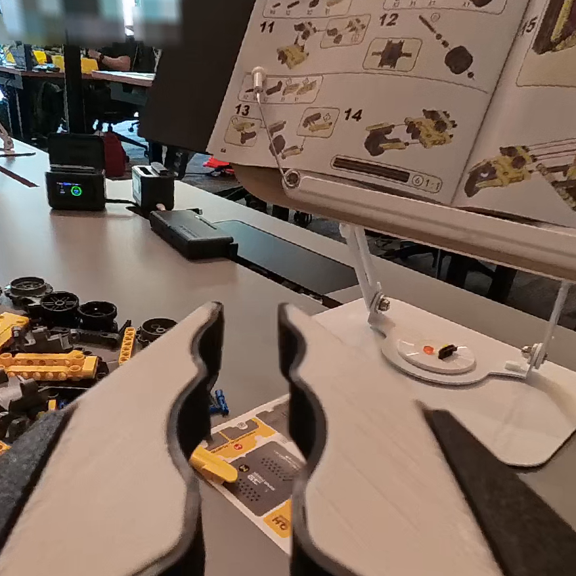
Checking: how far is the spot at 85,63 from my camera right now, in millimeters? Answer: It's 3971 mm away.
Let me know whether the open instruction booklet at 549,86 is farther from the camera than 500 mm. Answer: No.
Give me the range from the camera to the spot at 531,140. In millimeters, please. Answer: It's about 293 mm away.
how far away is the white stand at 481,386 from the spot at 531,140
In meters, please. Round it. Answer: Best guess: 0.19 m.
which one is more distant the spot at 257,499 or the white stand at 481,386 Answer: The white stand at 481,386 sits farther back.
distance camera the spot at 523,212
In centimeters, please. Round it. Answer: I'd estimate 29 cm.
